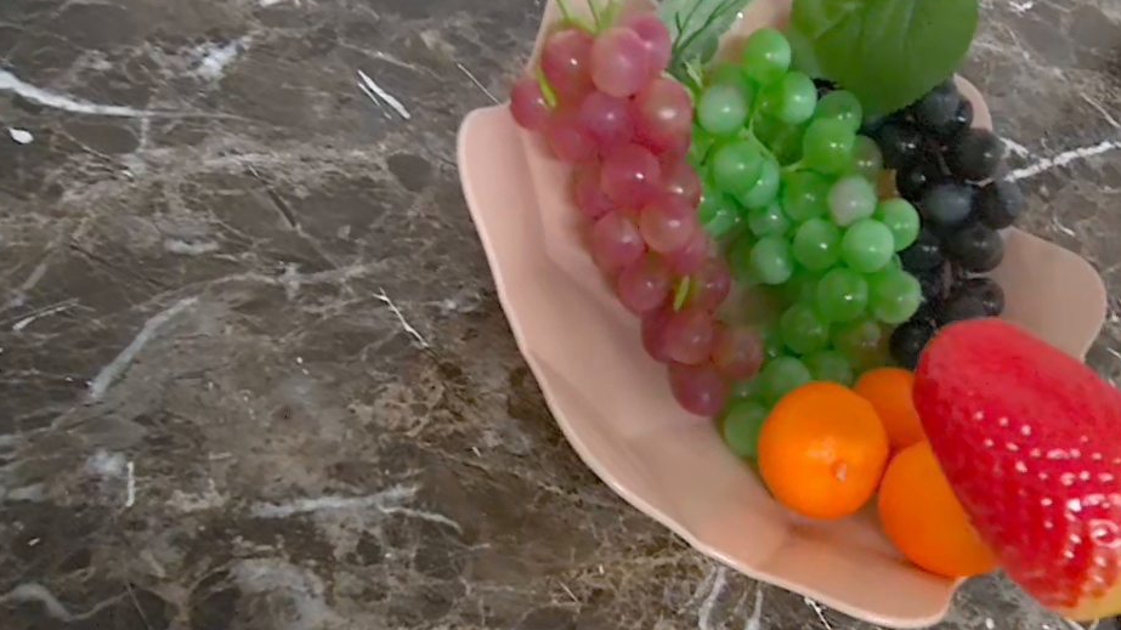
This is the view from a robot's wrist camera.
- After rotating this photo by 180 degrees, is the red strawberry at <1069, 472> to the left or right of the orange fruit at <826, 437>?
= left
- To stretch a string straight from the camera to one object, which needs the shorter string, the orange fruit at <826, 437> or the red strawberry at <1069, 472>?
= the red strawberry
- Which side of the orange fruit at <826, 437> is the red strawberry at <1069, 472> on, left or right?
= right
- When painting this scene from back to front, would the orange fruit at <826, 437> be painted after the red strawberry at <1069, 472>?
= no
